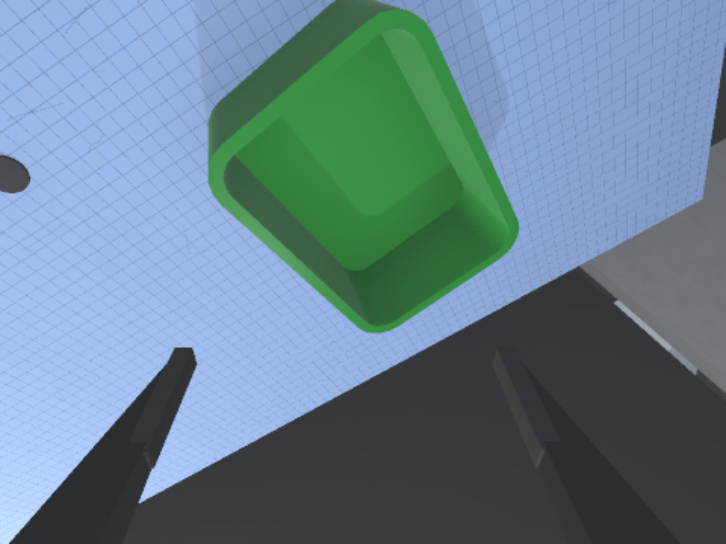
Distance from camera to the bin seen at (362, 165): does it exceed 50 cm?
No.
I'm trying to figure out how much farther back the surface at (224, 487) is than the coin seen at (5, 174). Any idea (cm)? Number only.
54.7
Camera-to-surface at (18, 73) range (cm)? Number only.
17.8
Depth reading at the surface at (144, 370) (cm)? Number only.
30.5
